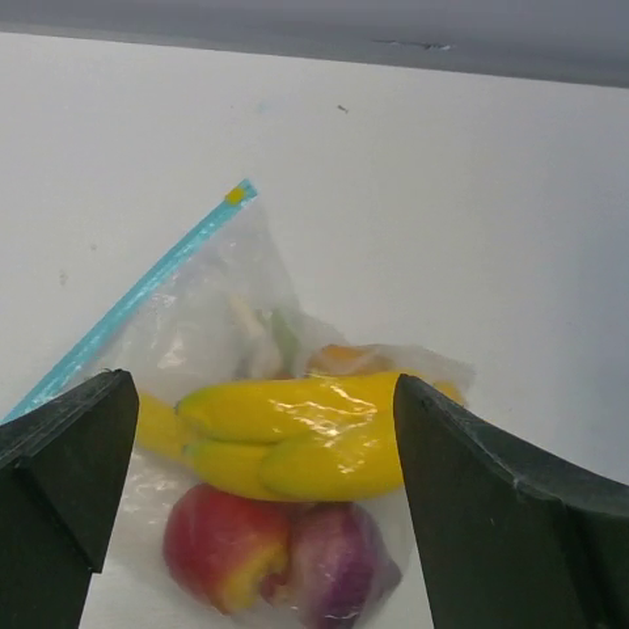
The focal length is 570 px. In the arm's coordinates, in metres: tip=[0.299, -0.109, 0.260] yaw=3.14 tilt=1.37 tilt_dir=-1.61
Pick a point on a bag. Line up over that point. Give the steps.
Bag: pixel (262, 524)
Spot straight below the gripper: (204, 506)
Error right in the picture ≈ 0.033 m
Error up in the picture ≈ -0.009 m
Picture right, in the arm's axes = (cos(yaw), sin(yaw)) = (cos(3.14), sin(3.14)) = (-1.000, 0.002)
Picture up, in the arm's axes = (-sin(yaw), cos(yaw)) = (-0.002, -1.000)
Move = error right × picture right + error up × picture up = 0.033 × (-1.000, 0.002) + (-0.009) × (-0.002, -1.000) = (-0.033, 0.009) m
Goal = tip + move = (0.299, -0.109) + (-0.033, 0.009) = (0.266, -0.100) m
Distance to move = √((-0.033)² + 0.009²) = 0.034 m
Already lined up (within 0.02 m)? 0.034 ≥ 0.02, so no
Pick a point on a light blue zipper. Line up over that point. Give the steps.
Light blue zipper: pixel (81, 354)
Spot straight below the gripper: (204, 506)
Error right in the picture ≈ -0.091 m
Error up in the picture ≈ 0.111 m
Picture right, in the arm's axes = (cos(yaw), sin(yaw)) = (cos(3.14), sin(3.14)) = (-1.000, 0.002)
Picture up, in the arm's axes = (-sin(yaw), cos(yaw)) = (-0.002, -1.000)
Move = error right × picture right + error up × picture up = -0.091 × (-1.000, 0.002) + 0.111 × (-0.002, -1.000) = (0.091, -0.111) m
Goal = tip + move = (0.299, -0.109) + (0.091, -0.111) = (0.390, -0.220) m
Distance to move = √(0.091² + (-0.111)²) = 0.144 m
Already lined up (within 0.02 m)? 0.144 ≥ 0.02, so no
